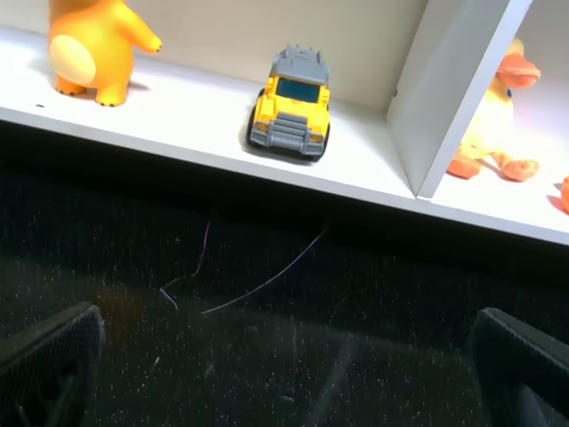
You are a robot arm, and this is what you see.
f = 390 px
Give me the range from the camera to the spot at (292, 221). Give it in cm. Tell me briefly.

Around 39.4 centimeters.

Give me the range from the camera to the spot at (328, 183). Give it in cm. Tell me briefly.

Around 28.9 centimeters.

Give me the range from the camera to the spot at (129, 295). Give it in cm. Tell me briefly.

Around 27.6 centimeters.

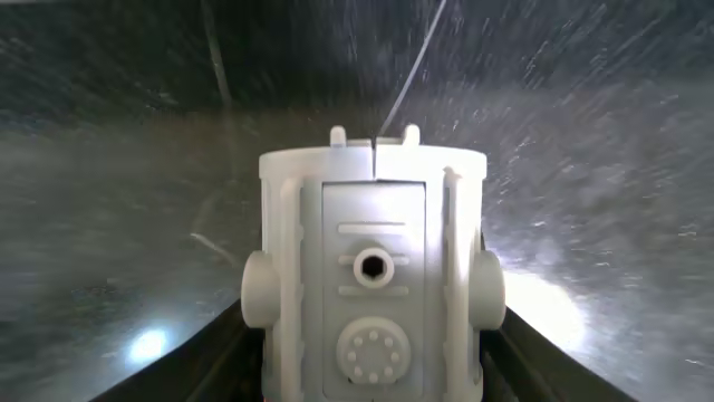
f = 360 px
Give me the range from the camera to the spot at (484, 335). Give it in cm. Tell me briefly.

Around 6.6 centimeters.

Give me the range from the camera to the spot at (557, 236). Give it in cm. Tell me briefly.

Around 15.6 centimeters.

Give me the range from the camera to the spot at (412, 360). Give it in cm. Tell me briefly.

Around 6.7 centimeters.

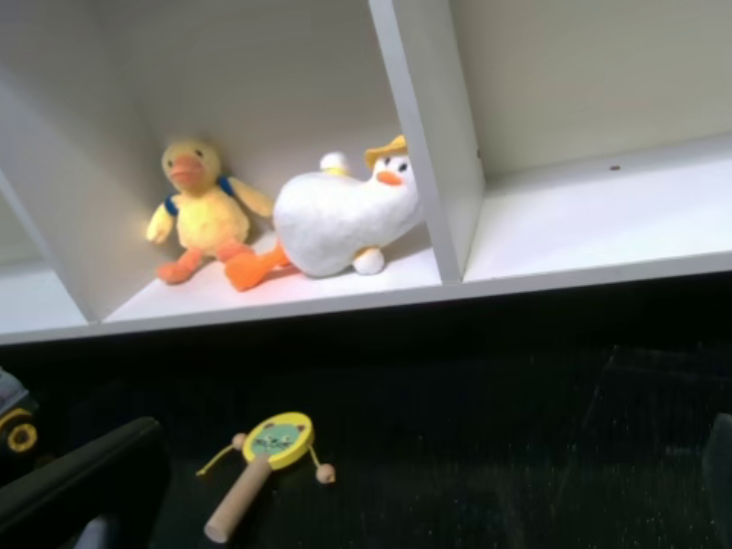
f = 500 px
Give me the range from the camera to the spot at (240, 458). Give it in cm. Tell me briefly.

Around 36.7 centimeters.

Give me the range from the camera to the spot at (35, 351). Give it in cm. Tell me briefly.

Around 68.6 centimeters.

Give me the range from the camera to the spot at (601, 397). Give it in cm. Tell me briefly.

Around 30.9 centimeters.

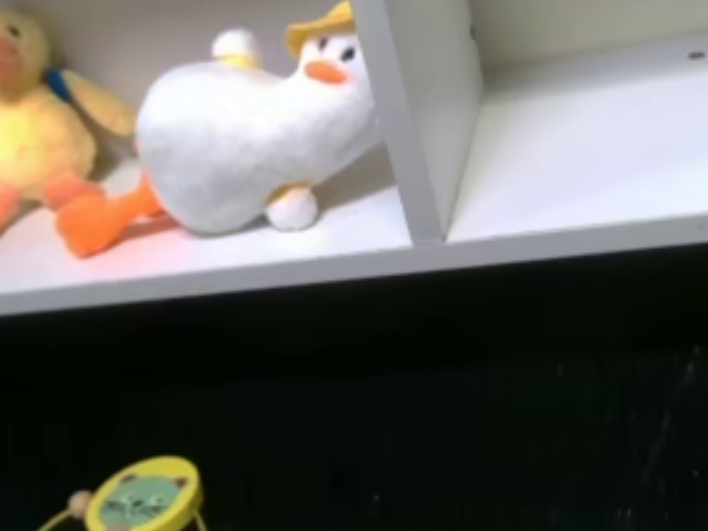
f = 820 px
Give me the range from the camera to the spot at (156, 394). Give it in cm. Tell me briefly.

Around 44.2 centimeters.

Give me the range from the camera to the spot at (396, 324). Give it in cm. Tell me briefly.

Around 43.8 centimeters.

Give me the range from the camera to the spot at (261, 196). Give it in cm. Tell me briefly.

Around 35.7 centimeters.

